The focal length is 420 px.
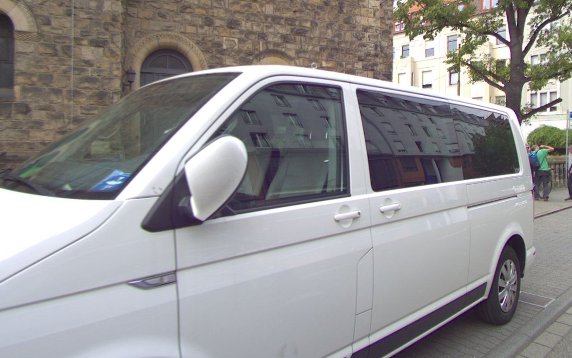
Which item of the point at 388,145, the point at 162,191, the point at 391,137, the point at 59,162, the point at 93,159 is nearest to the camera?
the point at 93,159

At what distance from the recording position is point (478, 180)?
316 centimetres

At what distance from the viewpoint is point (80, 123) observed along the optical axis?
2.82 metres

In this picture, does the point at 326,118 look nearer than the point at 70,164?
No

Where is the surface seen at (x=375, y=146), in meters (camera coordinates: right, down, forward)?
(0.50, -0.18, 2.30)

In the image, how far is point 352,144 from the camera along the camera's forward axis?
227 cm

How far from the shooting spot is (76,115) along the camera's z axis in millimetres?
2700

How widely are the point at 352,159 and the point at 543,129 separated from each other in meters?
43.3

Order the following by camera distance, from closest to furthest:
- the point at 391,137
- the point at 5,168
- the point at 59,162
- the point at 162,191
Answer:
the point at 59,162, the point at 5,168, the point at 391,137, the point at 162,191

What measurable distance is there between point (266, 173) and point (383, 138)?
33.6 inches

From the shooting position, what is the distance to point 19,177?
178cm

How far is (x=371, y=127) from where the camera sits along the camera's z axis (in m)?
2.35

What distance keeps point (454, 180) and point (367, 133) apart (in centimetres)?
92

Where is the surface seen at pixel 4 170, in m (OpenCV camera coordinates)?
(-1.25, -0.04, 1.91)

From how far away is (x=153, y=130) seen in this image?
5.31ft

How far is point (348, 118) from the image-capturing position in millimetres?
2237

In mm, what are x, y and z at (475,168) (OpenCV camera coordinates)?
(1477, -79, 3168)

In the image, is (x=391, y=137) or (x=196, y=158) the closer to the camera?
(x=391, y=137)

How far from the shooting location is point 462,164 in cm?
304

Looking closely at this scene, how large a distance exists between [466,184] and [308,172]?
1.29 m

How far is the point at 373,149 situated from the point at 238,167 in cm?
118

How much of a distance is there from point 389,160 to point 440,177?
0.65 meters

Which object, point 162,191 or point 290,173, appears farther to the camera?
point 162,191
